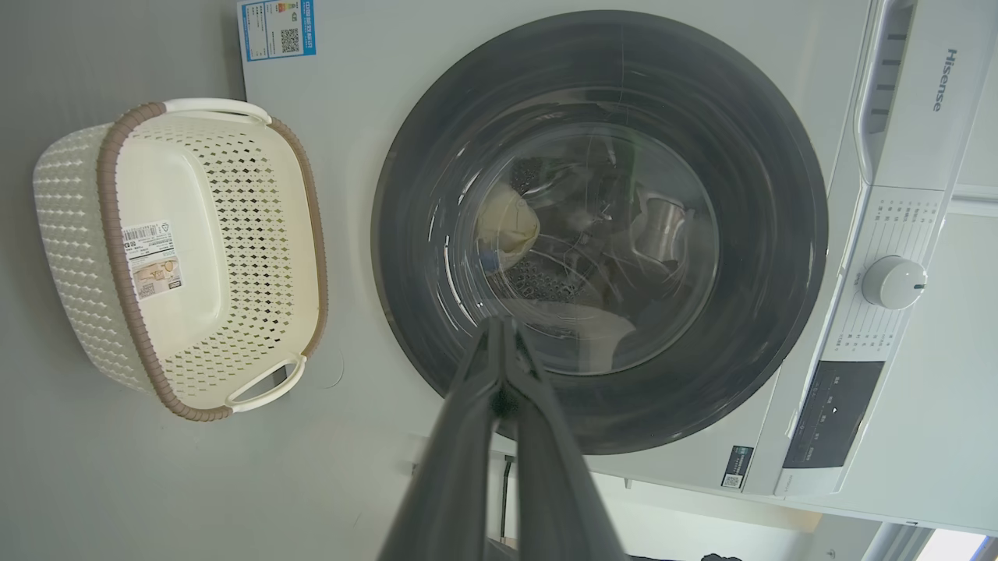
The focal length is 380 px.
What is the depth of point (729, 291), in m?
0.415
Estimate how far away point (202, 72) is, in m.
0.458
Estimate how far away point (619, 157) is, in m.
0.424
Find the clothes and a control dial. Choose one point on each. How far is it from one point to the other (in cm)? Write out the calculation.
Clothes: pixel (507, 225), depth: about 51.5 cm
Control dial: pixel (893, 282), depth: about 35.5 cm
Gap in the image plane: about 38.0 cm
Depth gap = 51.5 - 35.5 = 16.0 cm
Straight-line distance = sqrt(gap in the image plane^2 + depth gap^2) = sqrt(38.0^2 + 16.0^2) = 41.2 cm
